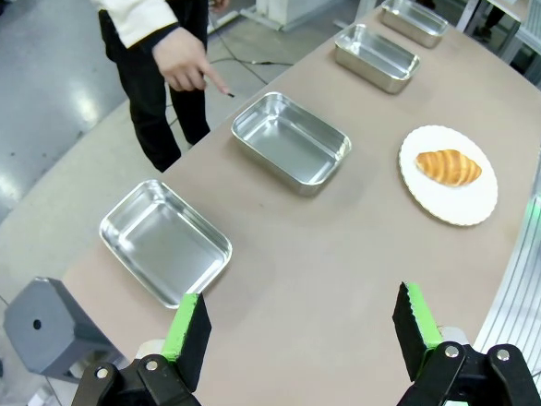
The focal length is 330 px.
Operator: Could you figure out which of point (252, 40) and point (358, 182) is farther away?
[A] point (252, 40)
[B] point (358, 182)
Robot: A
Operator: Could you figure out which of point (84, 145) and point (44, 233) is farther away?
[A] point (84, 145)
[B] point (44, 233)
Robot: A
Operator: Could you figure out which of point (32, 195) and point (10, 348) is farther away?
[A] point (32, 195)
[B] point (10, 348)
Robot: A
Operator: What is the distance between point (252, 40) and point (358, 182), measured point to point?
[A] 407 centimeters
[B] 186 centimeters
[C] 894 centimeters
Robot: B
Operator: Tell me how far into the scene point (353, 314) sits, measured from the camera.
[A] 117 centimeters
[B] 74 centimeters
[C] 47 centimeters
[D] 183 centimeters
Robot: C
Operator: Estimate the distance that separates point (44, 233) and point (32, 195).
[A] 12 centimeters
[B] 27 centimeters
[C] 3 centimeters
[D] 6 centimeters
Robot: B
